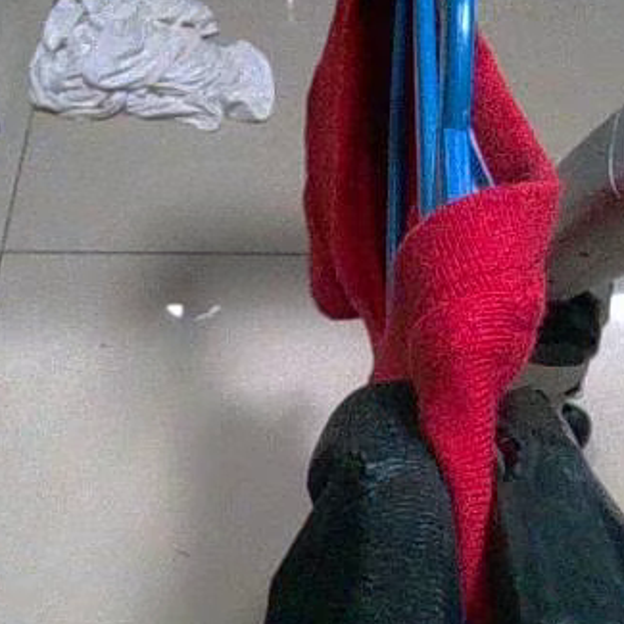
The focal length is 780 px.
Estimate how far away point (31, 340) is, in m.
0.963
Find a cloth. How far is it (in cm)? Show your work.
Position in the image: (133, 50)
Edges: (41, 41), (267, 63)
Size in the image = sqrt((267 - 41)**2 + (63 - 41)**2) = 227 px
True size ~ 33.1 cm
Depth = focal length * true size / size in the image = 780 * 33.1 / 227 = 113.7 cm
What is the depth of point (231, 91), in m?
1.157
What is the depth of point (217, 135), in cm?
112.1
